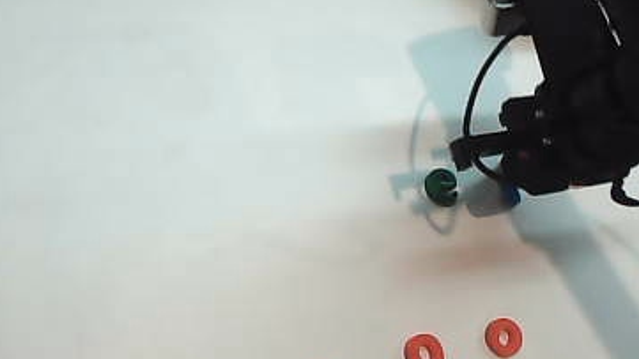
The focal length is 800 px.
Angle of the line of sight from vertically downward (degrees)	31 deg
